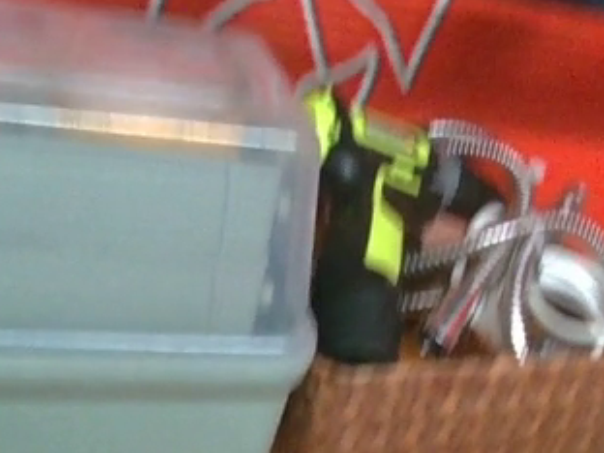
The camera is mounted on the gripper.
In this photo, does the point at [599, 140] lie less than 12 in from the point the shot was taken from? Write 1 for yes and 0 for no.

0

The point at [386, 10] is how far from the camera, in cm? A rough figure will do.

52 cm

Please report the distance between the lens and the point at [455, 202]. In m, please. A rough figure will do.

0.52 m

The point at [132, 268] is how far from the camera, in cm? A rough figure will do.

31 cm

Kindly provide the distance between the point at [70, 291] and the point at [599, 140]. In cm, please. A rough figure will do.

44 cm

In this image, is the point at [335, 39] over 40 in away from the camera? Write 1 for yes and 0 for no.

0

